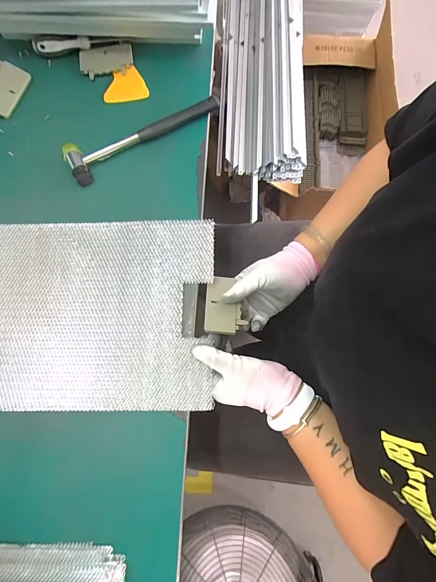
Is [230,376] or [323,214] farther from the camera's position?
[323,214]

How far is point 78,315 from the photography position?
39.5cm

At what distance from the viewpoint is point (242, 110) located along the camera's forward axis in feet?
3.259

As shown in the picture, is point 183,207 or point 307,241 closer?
point 307,241

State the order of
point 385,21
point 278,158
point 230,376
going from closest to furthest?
point 230,376 → point 278,158 → point 385,21

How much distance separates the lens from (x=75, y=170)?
1.416 feet

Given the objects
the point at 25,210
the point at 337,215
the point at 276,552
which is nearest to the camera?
the point at 337,215

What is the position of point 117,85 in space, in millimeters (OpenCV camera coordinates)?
(-159, -325, 477)

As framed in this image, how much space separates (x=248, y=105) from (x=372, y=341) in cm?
97.5

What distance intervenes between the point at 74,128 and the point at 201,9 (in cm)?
25.5

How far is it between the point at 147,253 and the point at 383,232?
0.944 feet

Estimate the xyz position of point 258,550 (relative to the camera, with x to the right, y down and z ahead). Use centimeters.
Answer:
(10.5, 67.9, 78.9)

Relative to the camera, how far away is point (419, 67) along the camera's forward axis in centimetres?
136.6

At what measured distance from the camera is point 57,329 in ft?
1.284

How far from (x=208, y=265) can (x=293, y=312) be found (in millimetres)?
215

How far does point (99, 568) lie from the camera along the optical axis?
1.036ft

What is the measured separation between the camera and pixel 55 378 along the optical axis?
375 millimetres

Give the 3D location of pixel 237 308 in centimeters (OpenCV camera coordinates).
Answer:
(2.7, 2.4, 41.2)

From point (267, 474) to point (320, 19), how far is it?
66.50 inches

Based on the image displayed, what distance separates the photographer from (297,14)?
0.692m

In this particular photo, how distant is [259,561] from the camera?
2.524 feet

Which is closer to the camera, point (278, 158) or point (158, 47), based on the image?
point (158, 47)

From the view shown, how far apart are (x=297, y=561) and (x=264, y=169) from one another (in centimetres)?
99.1
